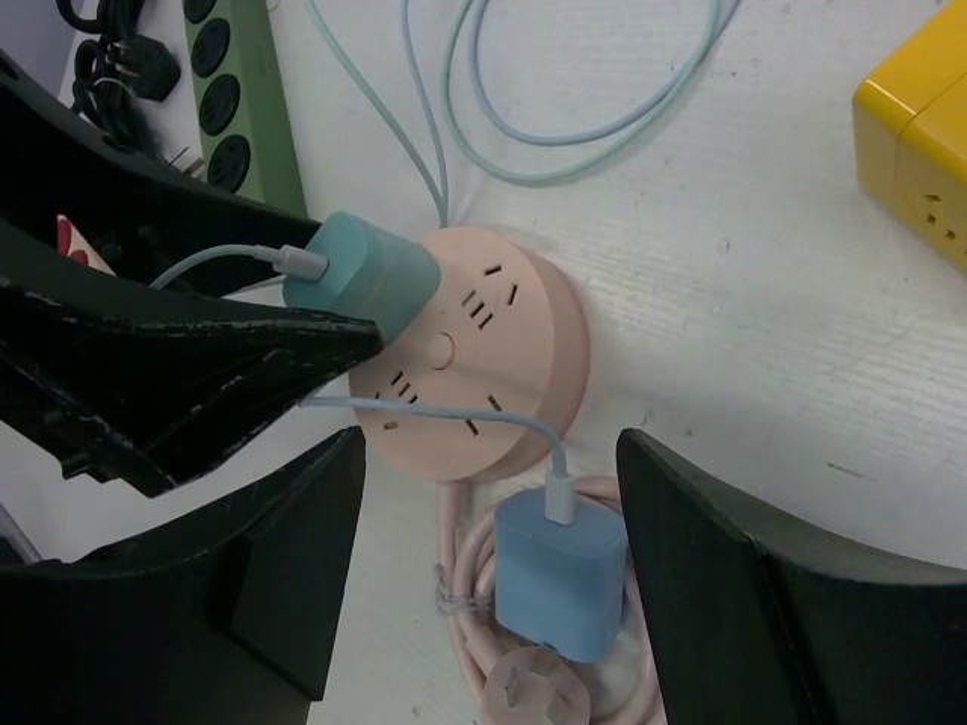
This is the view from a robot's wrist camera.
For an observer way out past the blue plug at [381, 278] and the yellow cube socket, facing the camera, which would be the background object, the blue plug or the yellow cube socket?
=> The yellow cube socket
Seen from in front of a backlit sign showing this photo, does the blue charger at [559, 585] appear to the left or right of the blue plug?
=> Right
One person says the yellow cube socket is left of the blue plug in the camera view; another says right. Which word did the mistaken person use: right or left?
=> Left
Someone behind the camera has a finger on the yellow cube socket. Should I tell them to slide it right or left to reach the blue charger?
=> Left
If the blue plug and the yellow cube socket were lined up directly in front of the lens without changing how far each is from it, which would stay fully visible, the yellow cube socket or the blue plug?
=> The yellow cube socket
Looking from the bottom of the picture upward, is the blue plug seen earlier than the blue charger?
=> No
